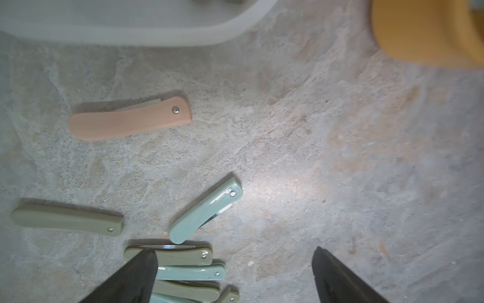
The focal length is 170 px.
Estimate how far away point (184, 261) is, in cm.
19.6
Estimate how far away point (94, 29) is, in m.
0.12
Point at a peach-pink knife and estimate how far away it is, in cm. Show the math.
Pixel: (128, 119)
Endpoints: (69, 130), (190, 109)
Span in pixels = sqrt((190 - 69)**2 + (130 - 109)**2) = 123 px
True span ~ 9.9 cm
Depth = focal length * true span / span in pixels = 170 * 9.9 / 123 = 13.7 cm
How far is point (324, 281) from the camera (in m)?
0.08
